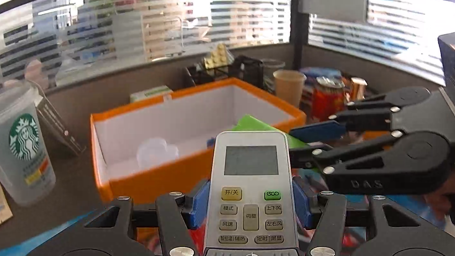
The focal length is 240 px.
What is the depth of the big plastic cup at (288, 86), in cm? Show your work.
Physical size ≈ 6.6 cm
Edge pixels: (274, 83), (302, 90)
Size in the image = √((302 - 274)² + (90 - 83)²) = 29 px
Distance from the camera = focal length · physical size / size in the image = 240 · 6.6 / 29 = 54.6 cm
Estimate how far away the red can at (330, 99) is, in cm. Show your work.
Physical size ≈ 6.3 cm
Edge pixels: (312, 98), (344, 100)
Size in the image = √((344 - 312)² + (100 - 98)²) = 32 px
Distance from the camera = focal length · physical size / size in the image = 240 · 6.3 / 32 = 47.2 cm
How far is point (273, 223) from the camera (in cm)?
12.0
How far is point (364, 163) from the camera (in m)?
0.146
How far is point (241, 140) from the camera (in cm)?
17.2
